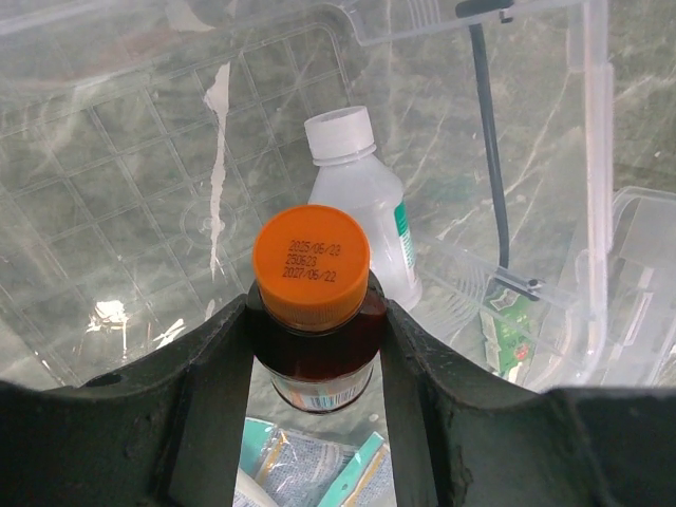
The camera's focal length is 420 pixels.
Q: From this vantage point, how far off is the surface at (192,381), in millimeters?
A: 76 millimeters
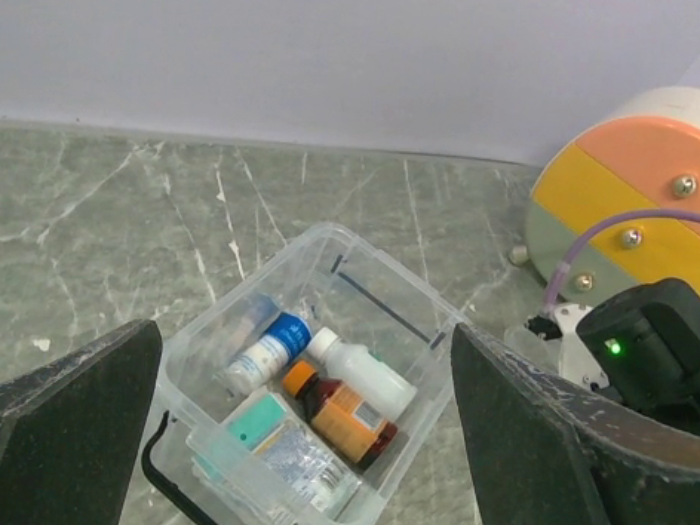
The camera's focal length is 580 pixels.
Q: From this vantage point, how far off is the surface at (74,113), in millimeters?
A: 633 millimeters
